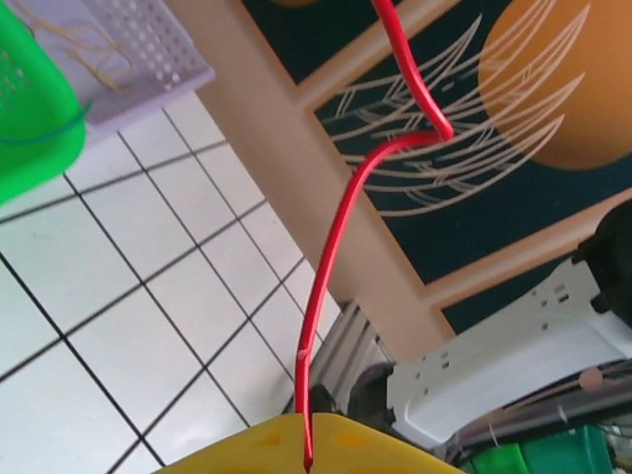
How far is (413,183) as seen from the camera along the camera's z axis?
701 millimetres

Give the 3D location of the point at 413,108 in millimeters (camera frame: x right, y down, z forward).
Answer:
(131, -172, 670)

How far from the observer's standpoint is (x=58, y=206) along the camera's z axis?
418 millimetres

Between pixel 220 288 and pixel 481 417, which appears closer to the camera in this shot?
pixel 481 417

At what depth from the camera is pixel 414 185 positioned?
70.1cm

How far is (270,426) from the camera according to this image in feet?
0.273

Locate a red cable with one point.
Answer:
[304,368]

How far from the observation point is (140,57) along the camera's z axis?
59.8 cm

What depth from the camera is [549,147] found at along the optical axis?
631mm

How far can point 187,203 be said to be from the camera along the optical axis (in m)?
0.564

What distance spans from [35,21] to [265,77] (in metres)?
0.305

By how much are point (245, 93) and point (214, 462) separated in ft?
2.327

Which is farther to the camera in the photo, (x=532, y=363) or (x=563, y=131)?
(x=563, y=131)

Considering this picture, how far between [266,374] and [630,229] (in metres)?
0.368

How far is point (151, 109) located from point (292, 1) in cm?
31.8

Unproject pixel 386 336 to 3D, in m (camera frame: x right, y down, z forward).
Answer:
(0.114, 0.161, 0.791)

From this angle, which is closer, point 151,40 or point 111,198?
point 111,198

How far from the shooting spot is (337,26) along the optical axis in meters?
0.667
